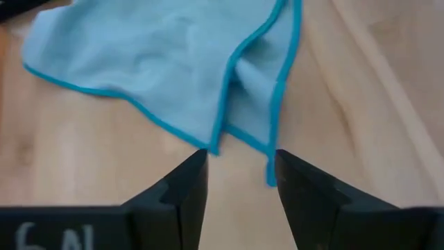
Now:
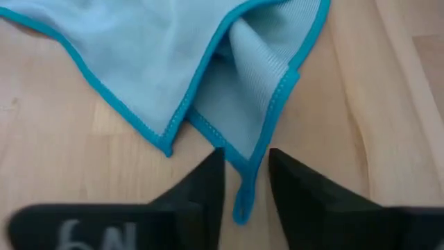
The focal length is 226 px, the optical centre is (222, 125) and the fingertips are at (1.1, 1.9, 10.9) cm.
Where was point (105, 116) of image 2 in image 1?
[170, 139]
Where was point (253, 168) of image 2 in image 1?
[271, 150]
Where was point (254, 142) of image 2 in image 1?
[268, 134]
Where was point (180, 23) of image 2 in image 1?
[201, 68]
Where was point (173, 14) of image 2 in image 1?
[195, 61]
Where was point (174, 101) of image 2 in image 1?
[211, 119]
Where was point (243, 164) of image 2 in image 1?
[265, 149]
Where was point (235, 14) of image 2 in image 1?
[235, 56]
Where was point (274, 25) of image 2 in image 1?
[265, 47]
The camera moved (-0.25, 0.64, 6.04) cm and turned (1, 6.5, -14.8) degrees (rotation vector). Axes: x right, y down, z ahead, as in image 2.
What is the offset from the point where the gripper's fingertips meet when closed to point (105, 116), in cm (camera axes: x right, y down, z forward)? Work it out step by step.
In image 1: (170, 139)
Lens distortion: small
Corrected for the turn = (170, 139) rotated by (-1, -6.5, 14.8) degrees = (140, 126)
Shift in x = 140 - 105 = 35 px
Pixels from centre = 140 - 222 = -82 px
Depth = (focal length * move right - pixels from centre * move ahead) / shift = (226 * (-0.25) - (-82) * 6.04) / 35 = (-56.5 - (-495.28)) / 35 = 438.78 / 35 = 12.5 cm
Right of the camera = (x - centre x) * depth / focal length = (105 - 222) * 12.5 / 226 = -6.5 cm
Down from the camera = (y - centre y) * depth / focal length = (116 - 125) * 12.5 / 226 = -0.5 cm
From the fingertips = (right, down, depth) - fingertips = (-6.5, -0.5, 12.5) - (1.1, 1.9, 10.9) = (-7.6, -2.4, 1.6) cm
Between the fingers? no
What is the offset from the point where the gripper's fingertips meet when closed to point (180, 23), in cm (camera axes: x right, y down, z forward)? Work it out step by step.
In image 1: (201, 68)
Lens distortion: small
Corrected for the turn = (201, 68) rotated by (-1, -6.5, 14.8) degrees = (190, 65)
Shift in y = 65 - 23 = 42 px
Pixels from centre = 65 - 125 = -60 px
Depth = (focal length * move down - pixels from centre * move ahead) / shift = (226 * 0.64 - (-60) * 6.04) / 42 = (144.64 - (-362.4)) / 42 = 507.04 / 42 = 12.1 cm
Right of the camera = (x - centre x) * depth / focal length = (180 - 222) * 12.1 / 226 = -2.2 cm
Down from the camera = (y - centre y) * depth / focal length = (23 - 125) * 12.1 / 226 = -5.5 cm
From the fingertips = (right, down, depth) - fingertips = (-2.2, -5.5, 12.1) - (1.1, 1.9, 10.9) = (-3.3, -7.4, 1.2) cm
Between the fingers? no
